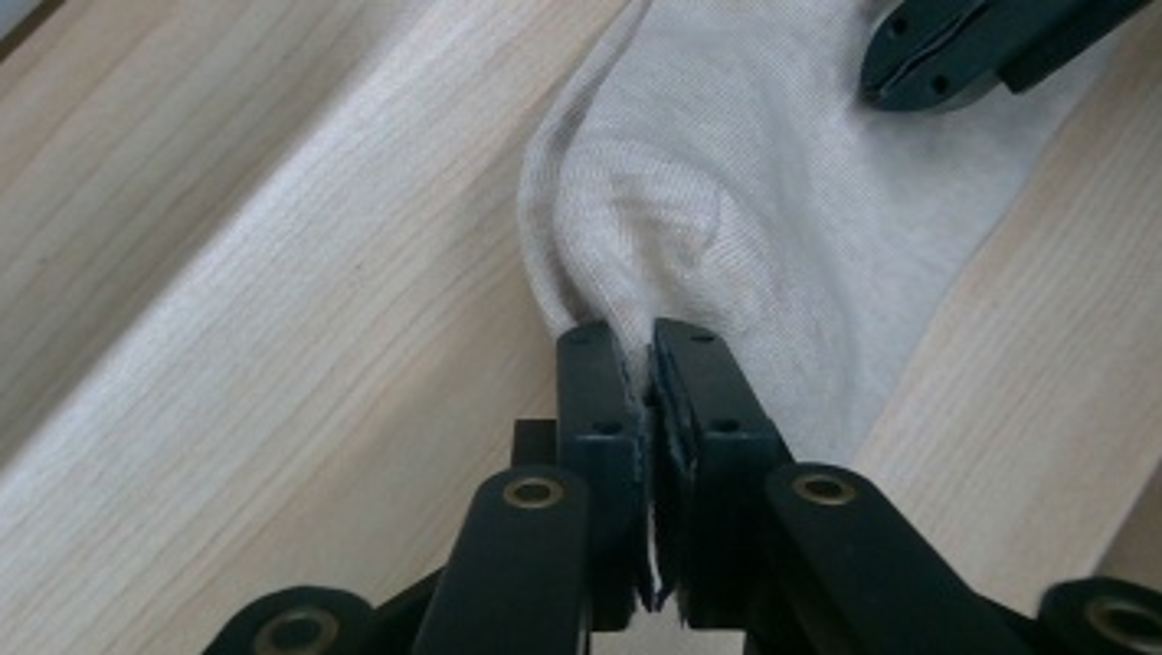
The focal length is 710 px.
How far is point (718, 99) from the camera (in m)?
0.114
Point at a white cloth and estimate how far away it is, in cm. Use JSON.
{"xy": [764, 211], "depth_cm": 10.8}
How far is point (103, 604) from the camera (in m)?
0.116
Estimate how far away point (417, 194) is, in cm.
13.0
